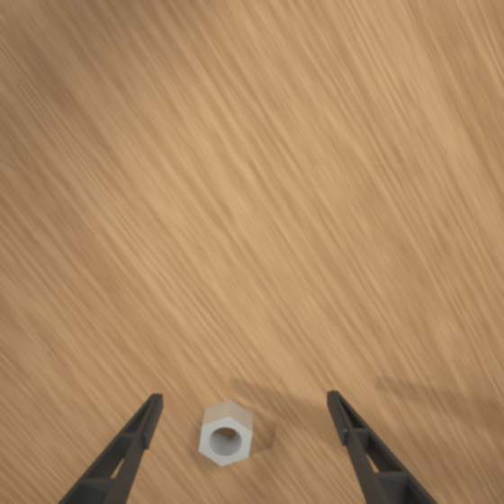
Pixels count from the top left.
Q: Using the camera on my hand, how far up or down is the nut from where I point in mm?
A: down 45
Q: Which way and how far, horizontally and vertically, to line the fingers up with the spot at (278, 483) in mm?
A: right 19 / down 76
Q: How far left or right of the fingertips is the nut in mm?
A: left 12
